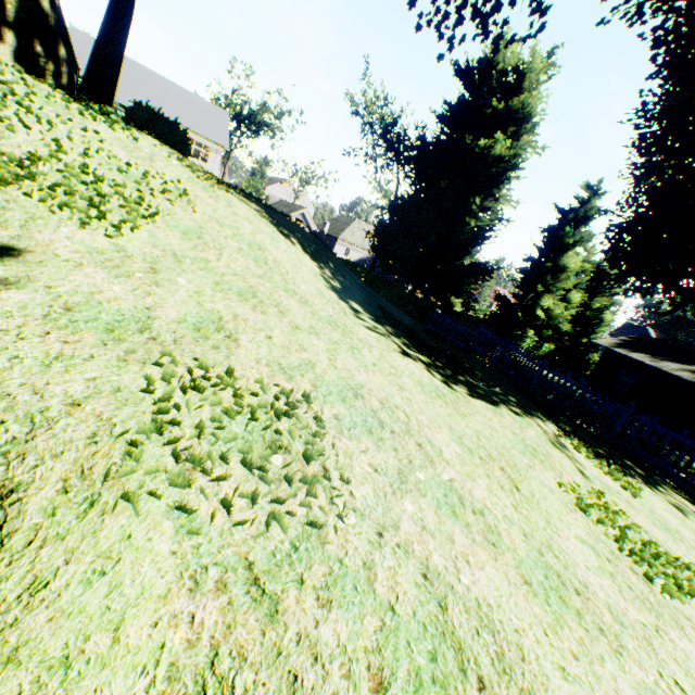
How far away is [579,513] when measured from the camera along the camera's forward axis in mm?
3879

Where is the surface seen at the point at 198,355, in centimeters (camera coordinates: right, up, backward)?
(-122, -7, -284)

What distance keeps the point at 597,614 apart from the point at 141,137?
1008cm

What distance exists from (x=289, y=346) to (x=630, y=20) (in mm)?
19313

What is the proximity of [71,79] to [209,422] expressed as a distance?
9451 millimetres

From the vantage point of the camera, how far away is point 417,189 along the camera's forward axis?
3341 cm

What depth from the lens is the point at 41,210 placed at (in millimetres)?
3580

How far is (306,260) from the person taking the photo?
8.30 metres

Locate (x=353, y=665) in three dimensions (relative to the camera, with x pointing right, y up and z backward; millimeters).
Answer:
(25, -1330, -1455)

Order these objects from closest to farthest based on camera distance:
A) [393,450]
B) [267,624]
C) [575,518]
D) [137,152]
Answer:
1. [267,624]
2. [393,450]
3. [575,518]
4. [137,152]

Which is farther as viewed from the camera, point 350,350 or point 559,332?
point 559,332

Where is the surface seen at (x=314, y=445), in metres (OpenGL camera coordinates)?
(-0.24, -0.72, -2.56)

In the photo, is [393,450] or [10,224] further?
[10,224]

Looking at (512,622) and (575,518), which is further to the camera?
(575,518)

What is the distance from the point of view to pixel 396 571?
1872 millimetres

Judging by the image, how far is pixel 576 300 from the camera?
3497 centimetres

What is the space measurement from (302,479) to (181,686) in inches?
42.8

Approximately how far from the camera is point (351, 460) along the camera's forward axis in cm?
258

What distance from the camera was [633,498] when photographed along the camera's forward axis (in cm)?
552

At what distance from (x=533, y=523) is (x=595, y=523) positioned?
47.1 inches

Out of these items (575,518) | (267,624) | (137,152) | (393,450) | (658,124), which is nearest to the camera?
(267,624)

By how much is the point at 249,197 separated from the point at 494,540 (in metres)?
11.3

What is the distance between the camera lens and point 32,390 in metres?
1.81
